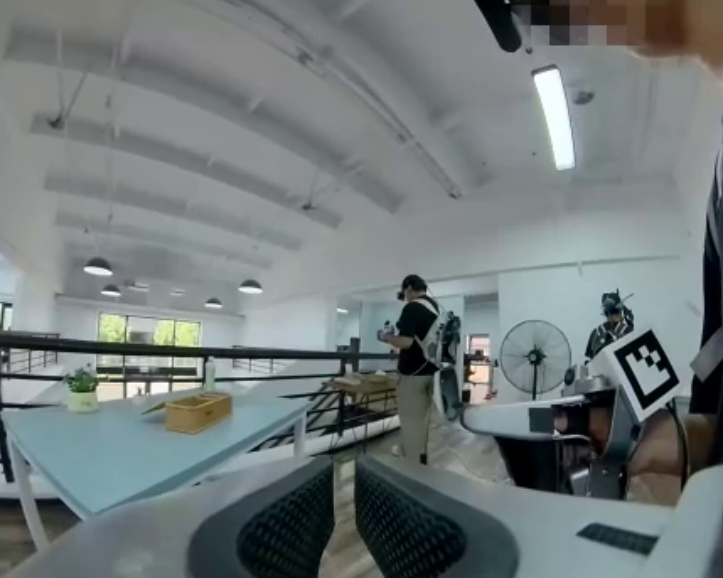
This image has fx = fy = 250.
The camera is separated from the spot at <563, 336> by 2.18 metres.
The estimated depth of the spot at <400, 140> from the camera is 2.83 metres.
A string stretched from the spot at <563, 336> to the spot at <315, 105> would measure 3.57 metres.
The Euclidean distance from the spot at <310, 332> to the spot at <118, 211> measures 4.86 metres.
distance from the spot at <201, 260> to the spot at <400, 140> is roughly 5.88 metres
